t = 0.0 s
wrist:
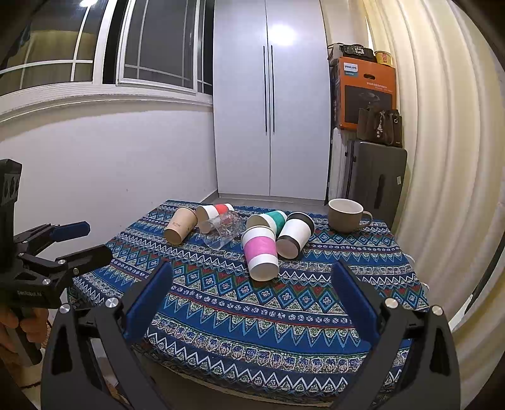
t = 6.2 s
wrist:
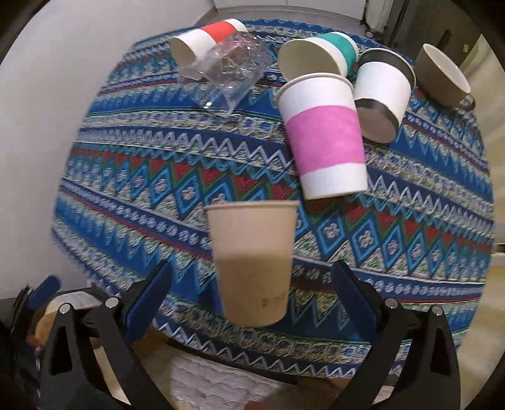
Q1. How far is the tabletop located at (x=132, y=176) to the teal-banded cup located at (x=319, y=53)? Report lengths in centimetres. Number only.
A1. 25.8

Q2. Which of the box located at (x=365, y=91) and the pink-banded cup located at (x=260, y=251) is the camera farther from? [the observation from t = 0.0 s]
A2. box

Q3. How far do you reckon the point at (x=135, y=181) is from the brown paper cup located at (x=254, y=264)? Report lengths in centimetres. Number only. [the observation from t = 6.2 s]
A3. 19.2

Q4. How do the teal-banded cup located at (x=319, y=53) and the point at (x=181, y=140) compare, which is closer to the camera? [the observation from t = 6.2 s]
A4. teal-banded cup located at (x=319, y=53)

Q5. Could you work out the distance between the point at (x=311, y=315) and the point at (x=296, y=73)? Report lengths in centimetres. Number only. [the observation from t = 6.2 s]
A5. 25.9

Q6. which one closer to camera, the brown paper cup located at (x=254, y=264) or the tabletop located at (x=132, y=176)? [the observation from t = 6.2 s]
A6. brown paper cup

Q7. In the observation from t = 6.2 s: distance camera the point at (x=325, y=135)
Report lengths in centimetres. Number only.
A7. 12.8

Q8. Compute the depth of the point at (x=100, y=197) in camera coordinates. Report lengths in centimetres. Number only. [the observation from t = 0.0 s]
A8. 67.1

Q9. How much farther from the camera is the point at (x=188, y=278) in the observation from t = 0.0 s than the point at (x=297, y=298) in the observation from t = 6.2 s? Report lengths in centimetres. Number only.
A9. 18.0

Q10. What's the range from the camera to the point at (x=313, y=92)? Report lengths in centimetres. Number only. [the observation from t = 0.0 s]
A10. 128.2

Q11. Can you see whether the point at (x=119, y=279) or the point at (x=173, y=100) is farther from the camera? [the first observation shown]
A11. point at (x=173, y=100)

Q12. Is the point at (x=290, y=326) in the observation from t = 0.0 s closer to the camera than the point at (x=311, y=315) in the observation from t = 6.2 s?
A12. Nope.

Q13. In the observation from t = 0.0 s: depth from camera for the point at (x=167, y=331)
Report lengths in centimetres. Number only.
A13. 23.5

